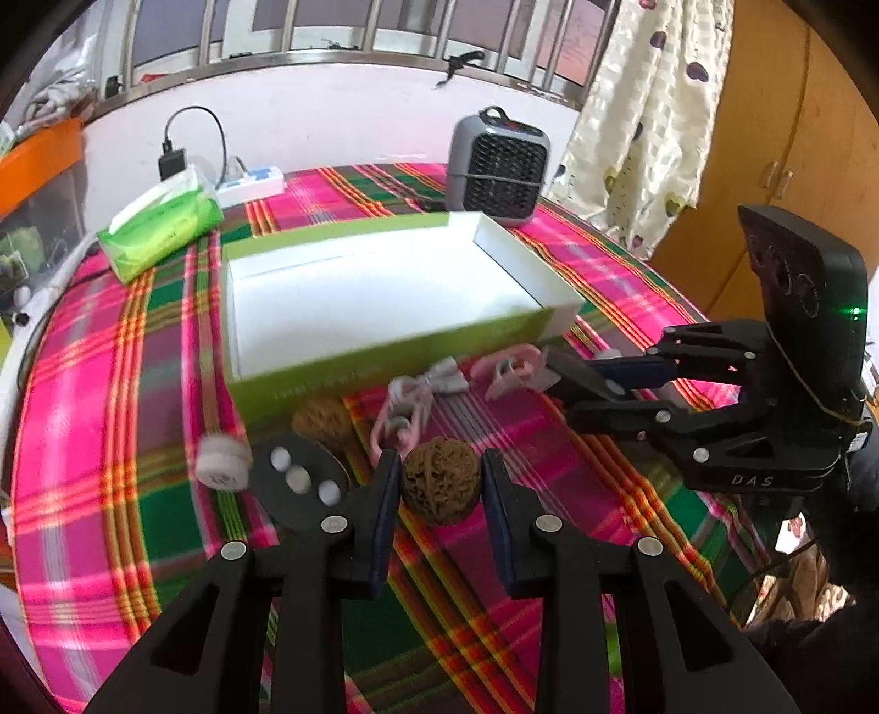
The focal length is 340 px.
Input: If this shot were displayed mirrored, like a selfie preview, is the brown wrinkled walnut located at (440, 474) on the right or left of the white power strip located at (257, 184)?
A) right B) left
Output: B
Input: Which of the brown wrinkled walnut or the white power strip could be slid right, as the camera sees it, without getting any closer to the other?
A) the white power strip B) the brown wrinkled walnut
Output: B
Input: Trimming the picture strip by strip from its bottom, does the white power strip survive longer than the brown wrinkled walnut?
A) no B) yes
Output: B
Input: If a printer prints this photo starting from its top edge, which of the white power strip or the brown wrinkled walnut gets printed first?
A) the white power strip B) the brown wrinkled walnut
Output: A
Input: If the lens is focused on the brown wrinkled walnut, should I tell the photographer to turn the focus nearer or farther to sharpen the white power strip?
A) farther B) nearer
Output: A
